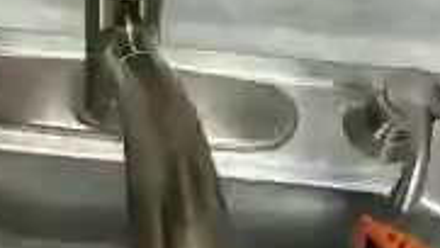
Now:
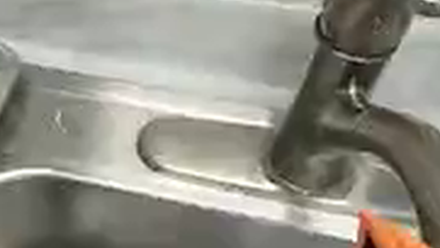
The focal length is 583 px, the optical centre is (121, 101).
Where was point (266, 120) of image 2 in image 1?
[81, 52]
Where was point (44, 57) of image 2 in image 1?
out of view
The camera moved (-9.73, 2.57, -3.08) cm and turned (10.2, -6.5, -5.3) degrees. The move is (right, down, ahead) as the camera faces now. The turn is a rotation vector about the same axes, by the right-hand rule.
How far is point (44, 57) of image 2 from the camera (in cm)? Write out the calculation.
In image 1: out of view, so can't triangulate
Estimated depth ≈ 54.0 cm
